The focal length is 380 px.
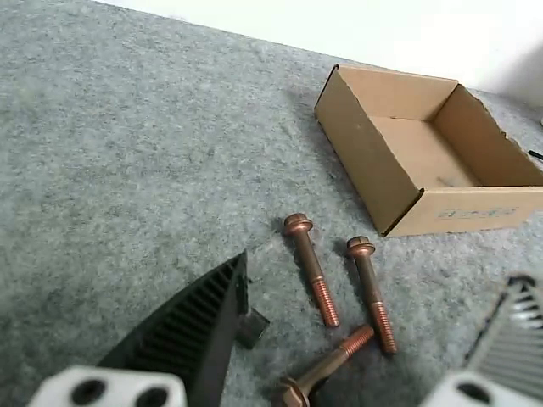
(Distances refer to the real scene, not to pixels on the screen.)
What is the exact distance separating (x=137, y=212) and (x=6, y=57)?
0.567 ft

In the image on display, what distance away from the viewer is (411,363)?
219mm

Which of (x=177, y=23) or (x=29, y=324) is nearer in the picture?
(x=29, y=324)

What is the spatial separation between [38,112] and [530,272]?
38.2 cm

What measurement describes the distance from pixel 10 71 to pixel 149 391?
29.2 centimetres

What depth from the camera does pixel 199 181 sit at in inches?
10.29

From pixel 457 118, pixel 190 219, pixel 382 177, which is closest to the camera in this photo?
pixel 190 219

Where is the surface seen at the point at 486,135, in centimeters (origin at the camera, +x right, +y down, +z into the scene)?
(20.4, -6.5, 36.3)

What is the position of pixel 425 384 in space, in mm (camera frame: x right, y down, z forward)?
(86, 100, 213)

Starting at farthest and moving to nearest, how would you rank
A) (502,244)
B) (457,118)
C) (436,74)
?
(436,74) > (457,118) > (502,244)

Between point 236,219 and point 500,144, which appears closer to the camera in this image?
point 236,219

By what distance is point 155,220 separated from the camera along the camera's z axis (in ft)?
0.75

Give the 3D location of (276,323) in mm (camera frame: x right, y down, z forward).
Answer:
(3, 65, 210)

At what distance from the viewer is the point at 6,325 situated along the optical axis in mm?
170

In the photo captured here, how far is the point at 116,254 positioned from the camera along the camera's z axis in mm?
207

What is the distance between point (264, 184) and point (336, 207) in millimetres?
57

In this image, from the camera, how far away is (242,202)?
260mm

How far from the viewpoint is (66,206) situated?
8.56 inches

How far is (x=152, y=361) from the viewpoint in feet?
0.28

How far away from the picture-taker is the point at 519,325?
3.57 inches

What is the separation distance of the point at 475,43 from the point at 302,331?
1.497 ft

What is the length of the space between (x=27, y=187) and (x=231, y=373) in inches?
6.04

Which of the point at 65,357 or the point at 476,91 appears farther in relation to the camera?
the point at 476,91
